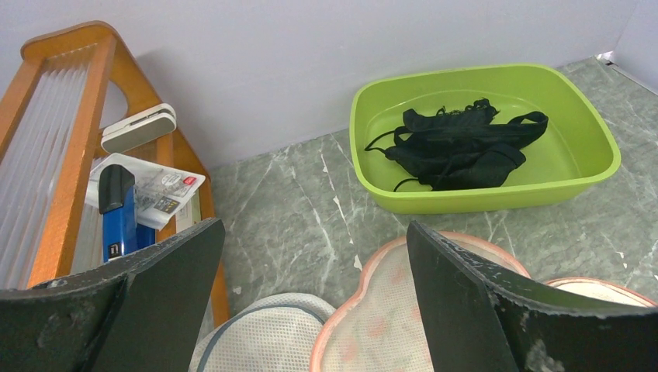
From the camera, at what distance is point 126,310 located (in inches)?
3.11

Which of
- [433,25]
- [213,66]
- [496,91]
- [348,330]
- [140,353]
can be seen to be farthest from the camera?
[496,91]

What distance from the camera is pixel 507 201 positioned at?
1.510 ft

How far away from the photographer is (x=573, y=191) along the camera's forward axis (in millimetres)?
440

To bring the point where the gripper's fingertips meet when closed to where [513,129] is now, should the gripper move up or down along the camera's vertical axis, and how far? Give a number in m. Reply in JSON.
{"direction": "up", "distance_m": 0.102}

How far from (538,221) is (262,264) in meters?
0.406

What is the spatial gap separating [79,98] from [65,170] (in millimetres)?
129

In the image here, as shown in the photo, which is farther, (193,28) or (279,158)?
(279,158)

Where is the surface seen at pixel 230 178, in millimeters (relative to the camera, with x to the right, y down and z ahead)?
(-184, -18, 631)

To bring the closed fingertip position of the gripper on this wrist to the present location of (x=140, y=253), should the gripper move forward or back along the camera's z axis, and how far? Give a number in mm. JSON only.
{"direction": "back", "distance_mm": 49}

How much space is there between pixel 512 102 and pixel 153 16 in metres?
0.607

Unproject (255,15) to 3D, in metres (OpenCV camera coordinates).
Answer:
(-0.105, -0.252, 0.485)

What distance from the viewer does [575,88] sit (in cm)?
52.0

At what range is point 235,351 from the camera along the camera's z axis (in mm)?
369

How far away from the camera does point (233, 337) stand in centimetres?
37.2

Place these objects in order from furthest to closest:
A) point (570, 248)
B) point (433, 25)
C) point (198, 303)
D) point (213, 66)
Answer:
point (433, 25), point (213, 66), point (570, 248), point (198, 303)

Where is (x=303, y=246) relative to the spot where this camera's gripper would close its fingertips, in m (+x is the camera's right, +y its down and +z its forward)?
(-0.031, 0.071, 0.365)

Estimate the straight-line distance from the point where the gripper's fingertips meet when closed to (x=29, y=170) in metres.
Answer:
0.270

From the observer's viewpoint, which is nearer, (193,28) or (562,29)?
(193,28)

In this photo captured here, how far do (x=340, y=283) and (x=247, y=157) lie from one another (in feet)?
1.074

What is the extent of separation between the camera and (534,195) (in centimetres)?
44.4

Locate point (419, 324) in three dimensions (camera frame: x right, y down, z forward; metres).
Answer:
(0.109, 0.163, 0.398)

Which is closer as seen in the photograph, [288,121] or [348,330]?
[348,330]

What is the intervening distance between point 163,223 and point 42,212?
130mm

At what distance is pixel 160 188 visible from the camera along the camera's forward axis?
39.6 cm

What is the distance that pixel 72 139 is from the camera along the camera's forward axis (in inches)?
10.78

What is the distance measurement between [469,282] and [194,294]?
91mm
